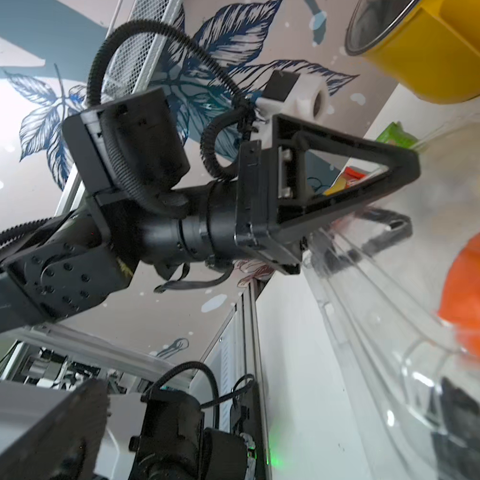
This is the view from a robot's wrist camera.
How far sideways must you move the gripper to be aligned with the yellow pot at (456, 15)? Measure in inches.
Answer:
right 5.4 in
camera to the yellow pot distance pls
Measure in inches.
Answer:
9.3 in
